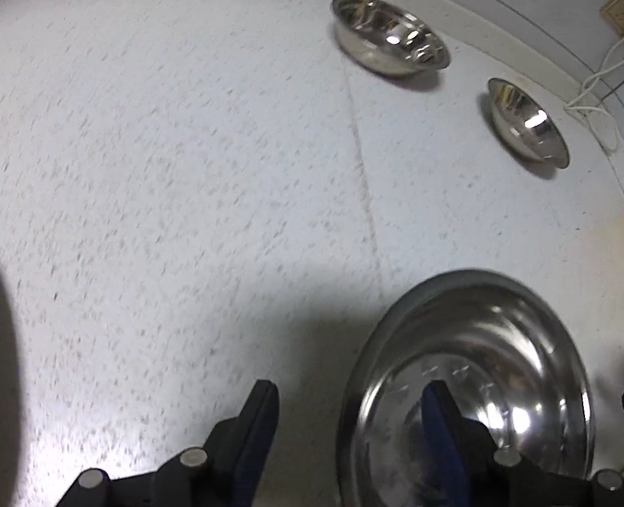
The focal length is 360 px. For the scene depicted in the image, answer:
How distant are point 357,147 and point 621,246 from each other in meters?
0.41

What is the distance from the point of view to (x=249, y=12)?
0.844 ft

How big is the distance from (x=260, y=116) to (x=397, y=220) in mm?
103

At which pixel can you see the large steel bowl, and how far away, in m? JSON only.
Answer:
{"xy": [475, 368], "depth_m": 0.167}

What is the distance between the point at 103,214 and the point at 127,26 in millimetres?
169

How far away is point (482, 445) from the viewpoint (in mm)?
73

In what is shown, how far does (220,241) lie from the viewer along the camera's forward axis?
0.16 meters

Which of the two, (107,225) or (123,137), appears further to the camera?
(123,137)

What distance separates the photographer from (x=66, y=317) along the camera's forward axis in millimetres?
125

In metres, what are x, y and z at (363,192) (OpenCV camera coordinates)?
(0.030, -0.036, 0.208)

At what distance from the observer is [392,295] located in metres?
0.18

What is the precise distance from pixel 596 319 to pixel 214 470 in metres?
0.34

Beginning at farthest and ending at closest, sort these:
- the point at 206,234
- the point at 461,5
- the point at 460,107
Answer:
1. the point at 461,5
2. the point at 460,107
3. the point at 206,234

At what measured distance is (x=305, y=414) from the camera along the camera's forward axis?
14.3 cm

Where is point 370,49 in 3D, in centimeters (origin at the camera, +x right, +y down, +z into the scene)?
(4.3, -16.9, 26.2)

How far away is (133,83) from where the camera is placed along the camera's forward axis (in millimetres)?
187

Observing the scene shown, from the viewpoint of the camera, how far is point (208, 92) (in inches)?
7.94
